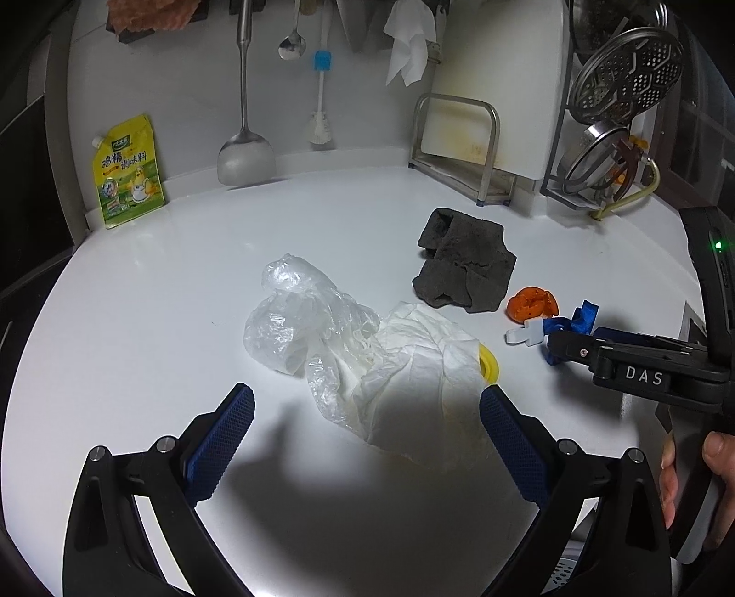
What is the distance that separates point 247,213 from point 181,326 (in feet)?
0.677

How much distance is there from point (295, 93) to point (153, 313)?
16.36 inches

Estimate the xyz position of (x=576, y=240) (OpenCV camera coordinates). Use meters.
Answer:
(0.353, -0.113, 0.371)

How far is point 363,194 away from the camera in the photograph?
402 mm

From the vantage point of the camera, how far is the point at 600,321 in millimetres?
224

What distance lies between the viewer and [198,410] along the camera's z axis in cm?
14.0

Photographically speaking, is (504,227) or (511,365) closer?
(511,365)

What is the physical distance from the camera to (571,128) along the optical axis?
0.308 m

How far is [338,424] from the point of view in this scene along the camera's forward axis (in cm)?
14.4

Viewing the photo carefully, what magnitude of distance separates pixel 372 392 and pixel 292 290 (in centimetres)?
8.2

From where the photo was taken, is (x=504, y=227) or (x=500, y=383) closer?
(x=500, y=383)

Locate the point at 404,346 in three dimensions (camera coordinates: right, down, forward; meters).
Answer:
(0.019, 0.020, 0.144)

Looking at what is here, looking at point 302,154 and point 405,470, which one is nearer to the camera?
point 405,470

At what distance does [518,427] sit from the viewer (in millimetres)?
77

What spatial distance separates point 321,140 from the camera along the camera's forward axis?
0.442 metres

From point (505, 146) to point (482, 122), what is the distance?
57mm

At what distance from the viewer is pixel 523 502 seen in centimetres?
10.9

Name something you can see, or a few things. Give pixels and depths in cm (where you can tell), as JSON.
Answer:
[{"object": "clear plastic bag", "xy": [294, 317]}, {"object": "crumpled white paper towel", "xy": [414, 368], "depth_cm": 13.0}, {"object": "metal rack", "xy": [460, 138], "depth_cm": 40.1}, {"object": "white counter", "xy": [138, 322], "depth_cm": 18.5}]
